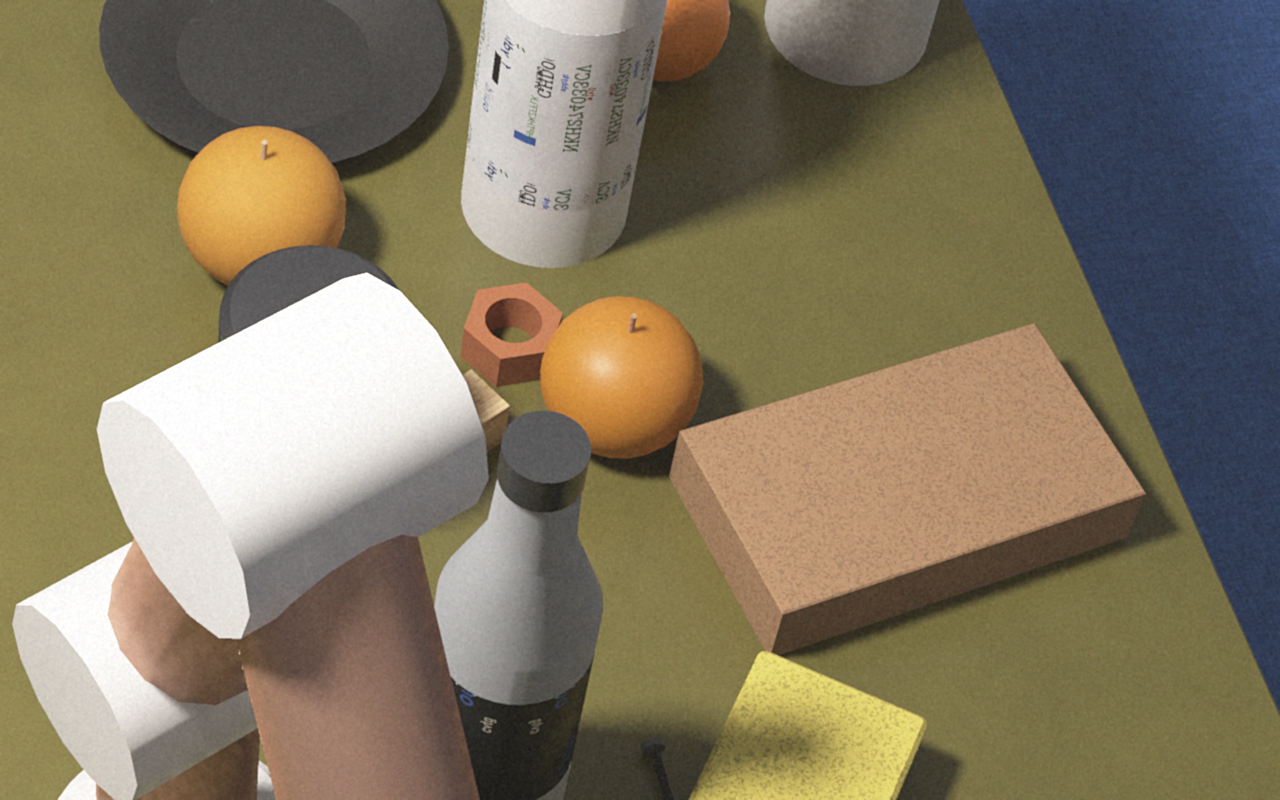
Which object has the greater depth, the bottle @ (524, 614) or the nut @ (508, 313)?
nut
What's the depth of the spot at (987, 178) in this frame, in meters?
1.42
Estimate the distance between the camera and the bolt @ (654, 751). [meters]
1.20
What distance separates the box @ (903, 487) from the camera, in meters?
1.26
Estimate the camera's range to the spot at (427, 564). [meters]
1.25
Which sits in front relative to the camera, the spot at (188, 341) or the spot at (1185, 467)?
spot at (188, 341)
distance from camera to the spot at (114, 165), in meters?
1.36
